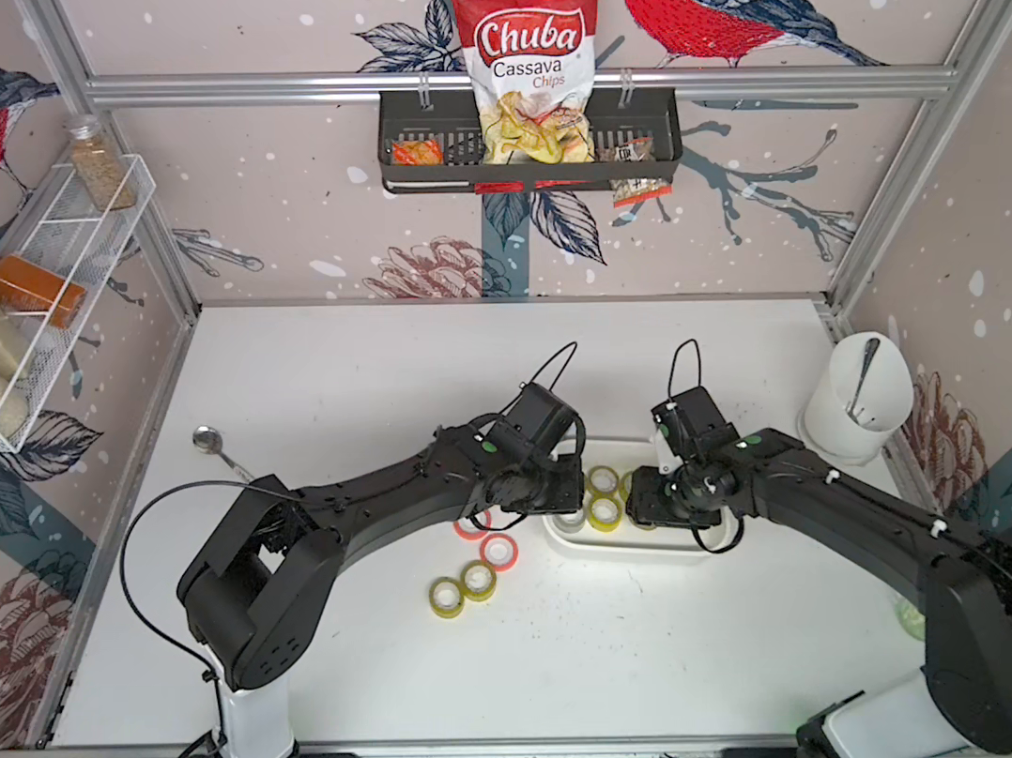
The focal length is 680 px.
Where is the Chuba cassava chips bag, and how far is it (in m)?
(528, 38), 0.820 m
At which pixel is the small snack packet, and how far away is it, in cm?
(622, 192), 91.2 cm
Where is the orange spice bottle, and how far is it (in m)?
(9, 280), 0.720 m
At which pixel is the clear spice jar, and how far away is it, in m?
(103, 160), 0.858 m
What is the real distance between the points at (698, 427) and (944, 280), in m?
0.56
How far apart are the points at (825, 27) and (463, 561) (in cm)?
86.9
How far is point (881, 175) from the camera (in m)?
1.09
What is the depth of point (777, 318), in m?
1.21
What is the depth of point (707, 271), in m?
1.23
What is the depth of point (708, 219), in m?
1.18
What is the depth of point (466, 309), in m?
1.27
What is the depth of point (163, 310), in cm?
122.6
